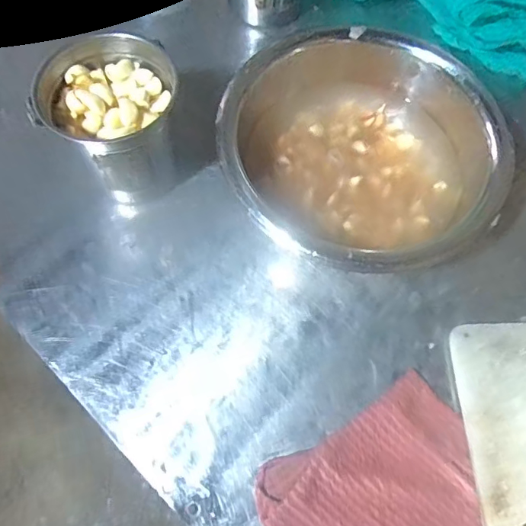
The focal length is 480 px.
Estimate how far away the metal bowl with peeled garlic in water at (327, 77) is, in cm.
53.2
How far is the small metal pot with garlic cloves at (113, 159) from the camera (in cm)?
50.9
